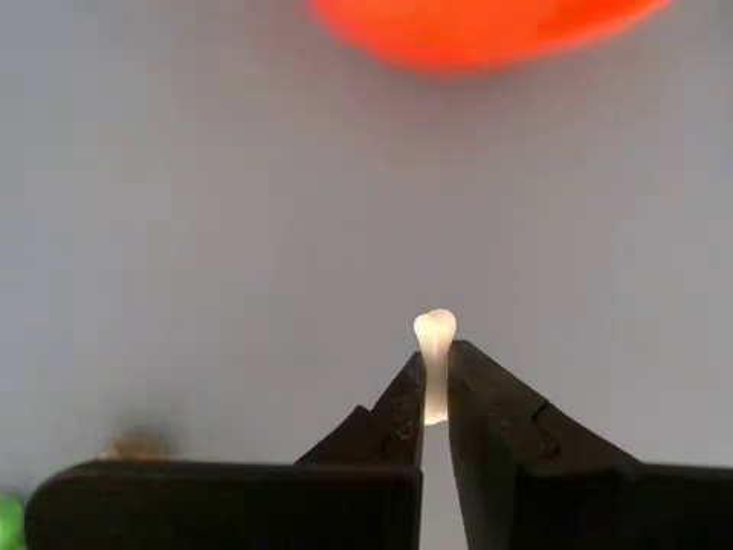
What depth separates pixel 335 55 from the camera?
13.5 centimetres

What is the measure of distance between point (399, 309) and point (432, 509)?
6.2cm

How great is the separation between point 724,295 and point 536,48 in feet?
0.315

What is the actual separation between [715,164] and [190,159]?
6.05 inches

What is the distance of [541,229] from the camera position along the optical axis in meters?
0.144

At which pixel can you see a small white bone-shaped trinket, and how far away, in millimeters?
[434, 355], 96 millimeters

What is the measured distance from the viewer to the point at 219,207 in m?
0.135

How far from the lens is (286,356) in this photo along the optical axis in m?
0.141

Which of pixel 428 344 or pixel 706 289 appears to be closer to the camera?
pixel 428 344

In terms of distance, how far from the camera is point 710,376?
154 millimetres

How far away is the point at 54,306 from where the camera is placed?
0.134 meters

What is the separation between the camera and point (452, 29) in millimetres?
136

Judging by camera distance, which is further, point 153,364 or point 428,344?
point 153,364

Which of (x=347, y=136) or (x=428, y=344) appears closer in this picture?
(x=428, y=344)

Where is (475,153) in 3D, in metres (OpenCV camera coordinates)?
(0.031, -0.034, 0.141)

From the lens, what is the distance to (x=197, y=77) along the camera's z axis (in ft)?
0.433

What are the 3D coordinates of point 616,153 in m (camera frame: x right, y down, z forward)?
(0.074, -0.036, 0.144)

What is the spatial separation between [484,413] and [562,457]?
1.4 cm
